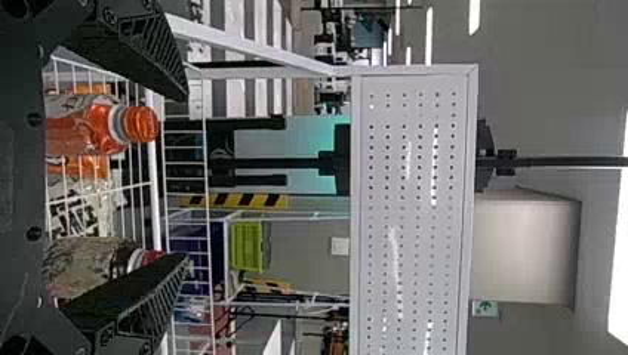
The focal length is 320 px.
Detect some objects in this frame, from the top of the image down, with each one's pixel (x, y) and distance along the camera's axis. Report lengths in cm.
1. bottle with red cap: [77, 124]; 30.2 cm
2. white perforated metal panel: [413, 138]; 50.8 cm
3. green plastic crate: [248, 247]; 197.7 cm
4. bottle with red cap: [71, 268]; 32.3 cm
5. green exit sign: [480, 308]; 301.1 cm

